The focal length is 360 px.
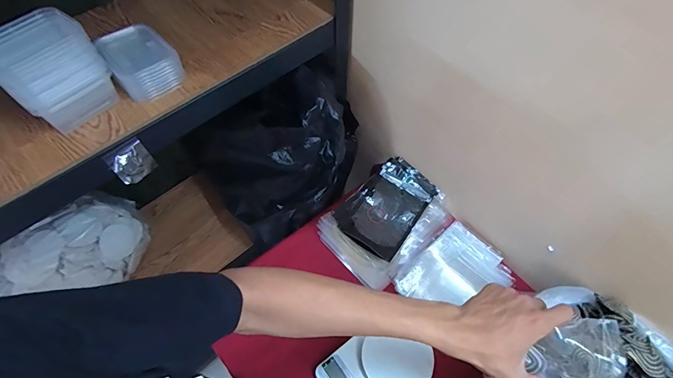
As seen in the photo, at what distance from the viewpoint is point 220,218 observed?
975 mm

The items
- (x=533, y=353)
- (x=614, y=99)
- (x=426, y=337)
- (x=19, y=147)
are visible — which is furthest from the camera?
(x=614, y=99)

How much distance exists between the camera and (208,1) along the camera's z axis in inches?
25.66

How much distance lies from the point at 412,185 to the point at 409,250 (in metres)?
0.136

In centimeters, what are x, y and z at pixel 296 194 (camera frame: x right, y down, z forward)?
(-7.8, 1.1, 69.6)

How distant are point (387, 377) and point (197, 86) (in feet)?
1.775

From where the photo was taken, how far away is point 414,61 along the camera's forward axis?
0.672 meters

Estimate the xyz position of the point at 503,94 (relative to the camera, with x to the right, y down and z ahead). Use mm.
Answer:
(296, -169, 635)

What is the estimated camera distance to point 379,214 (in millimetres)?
717

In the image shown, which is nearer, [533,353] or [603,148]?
[533,353]

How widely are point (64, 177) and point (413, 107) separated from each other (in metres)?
0.587

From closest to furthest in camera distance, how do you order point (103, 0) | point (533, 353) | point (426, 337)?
1. point (426, 337)
2. point (533, 353)
3. point (103, 0)

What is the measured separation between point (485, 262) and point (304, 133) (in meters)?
0.384

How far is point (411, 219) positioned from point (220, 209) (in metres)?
0.540

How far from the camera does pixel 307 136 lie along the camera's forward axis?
23.04 inches

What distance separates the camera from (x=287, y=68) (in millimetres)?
599

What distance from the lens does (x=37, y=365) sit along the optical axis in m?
0.218

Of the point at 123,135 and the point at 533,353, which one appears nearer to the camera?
the point at 533,353

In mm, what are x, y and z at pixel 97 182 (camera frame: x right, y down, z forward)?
(-330, -9, 489)

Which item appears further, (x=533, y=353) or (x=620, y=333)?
(x=620, y=333)

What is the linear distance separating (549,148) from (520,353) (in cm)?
37.5

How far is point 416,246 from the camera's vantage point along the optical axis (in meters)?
0.700

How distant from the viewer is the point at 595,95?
0.555 metres
